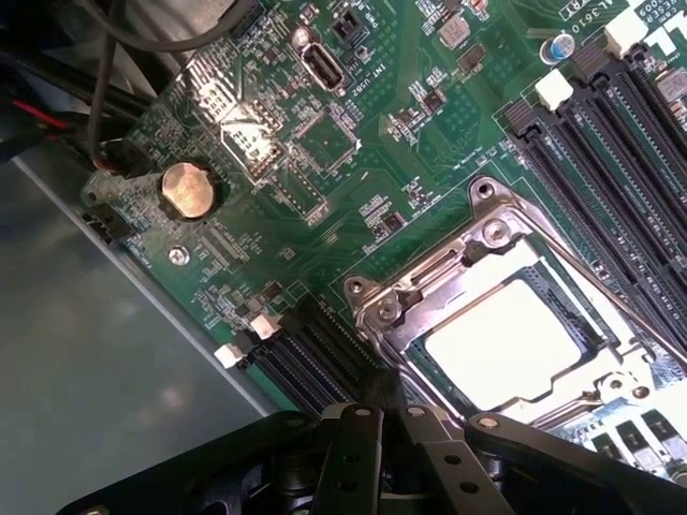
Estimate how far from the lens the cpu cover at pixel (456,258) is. 14.0 cm
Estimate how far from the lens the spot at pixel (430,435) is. 9.8 cm
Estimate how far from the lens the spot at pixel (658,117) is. 12.0 cm
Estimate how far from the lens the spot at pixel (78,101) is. 15.9 cm
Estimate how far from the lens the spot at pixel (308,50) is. 12.0 cm
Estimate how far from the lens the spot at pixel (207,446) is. 9.2 cm
